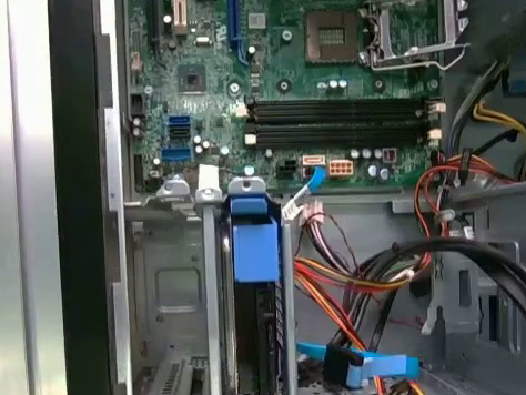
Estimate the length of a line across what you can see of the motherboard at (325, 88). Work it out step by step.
True size ≈ 24.8 cm
Opposite edges: (130, 88), (441, 88)
Apparent size = 441 − 130 = 311 px
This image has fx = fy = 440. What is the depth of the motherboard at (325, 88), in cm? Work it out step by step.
Distance = focal length × true size ÷ apparent size = 440 × 24.8 ÷ 311 = 35.1 cm
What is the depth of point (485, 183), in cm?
31.6
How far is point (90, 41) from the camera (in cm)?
18.4
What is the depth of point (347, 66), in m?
0.348
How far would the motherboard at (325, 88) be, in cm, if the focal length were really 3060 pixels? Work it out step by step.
Distance = focal length × true size ÷ apparent size = 3060 × 24.8 ÷ 311 = 244.0 cm
